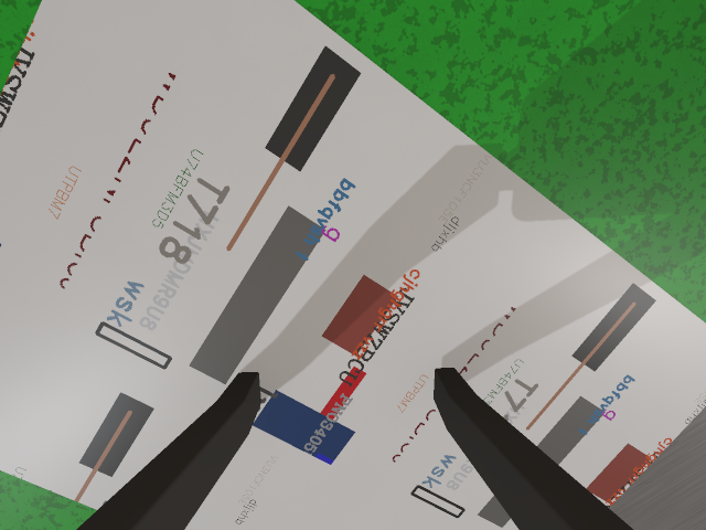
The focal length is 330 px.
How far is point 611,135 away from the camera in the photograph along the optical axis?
4.70 inches

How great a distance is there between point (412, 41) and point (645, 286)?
0.13 meters

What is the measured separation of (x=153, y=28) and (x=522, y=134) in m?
0.13

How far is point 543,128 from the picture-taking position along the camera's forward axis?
0.384 ft

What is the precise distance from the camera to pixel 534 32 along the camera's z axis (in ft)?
0.36

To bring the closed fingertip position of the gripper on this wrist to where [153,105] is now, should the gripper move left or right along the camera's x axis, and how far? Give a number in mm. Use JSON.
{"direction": "left", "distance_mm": 63}

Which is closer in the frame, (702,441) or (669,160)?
(669,160)

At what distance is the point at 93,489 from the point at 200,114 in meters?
0.16

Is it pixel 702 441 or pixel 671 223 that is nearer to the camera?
pixel 671 223

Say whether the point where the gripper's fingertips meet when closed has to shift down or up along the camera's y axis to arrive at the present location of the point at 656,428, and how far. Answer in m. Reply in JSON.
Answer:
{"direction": "down", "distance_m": 0.027}

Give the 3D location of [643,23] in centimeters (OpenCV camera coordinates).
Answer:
(9.9, -8.2, 11.2)

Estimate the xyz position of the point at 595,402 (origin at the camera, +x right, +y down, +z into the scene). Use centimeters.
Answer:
(10.7, 6.1, 14.5)

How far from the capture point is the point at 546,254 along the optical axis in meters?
0.13

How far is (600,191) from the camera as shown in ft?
0.41

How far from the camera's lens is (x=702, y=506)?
0.540ft

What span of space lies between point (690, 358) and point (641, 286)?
0.146 ft

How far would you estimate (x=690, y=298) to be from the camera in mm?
137

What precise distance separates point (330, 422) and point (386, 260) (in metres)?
0.07

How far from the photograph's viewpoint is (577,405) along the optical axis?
145mm

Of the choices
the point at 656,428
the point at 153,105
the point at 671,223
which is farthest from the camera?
the point at 656,428

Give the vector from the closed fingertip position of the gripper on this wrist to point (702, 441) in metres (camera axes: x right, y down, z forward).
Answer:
(0.168, 0.035, 0.023)

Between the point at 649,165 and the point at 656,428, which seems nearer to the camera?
the point at 649,165

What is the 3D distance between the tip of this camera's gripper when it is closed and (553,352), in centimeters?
8.8

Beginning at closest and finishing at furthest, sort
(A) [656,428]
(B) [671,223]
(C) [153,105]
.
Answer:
(C) [153,105], (B) [671,223], (A) [656,428]

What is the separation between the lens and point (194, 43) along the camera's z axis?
10.4 centimetres

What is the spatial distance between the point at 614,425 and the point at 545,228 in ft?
0.33

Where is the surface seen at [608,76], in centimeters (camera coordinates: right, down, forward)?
(9.0, -6.6, 11.5)
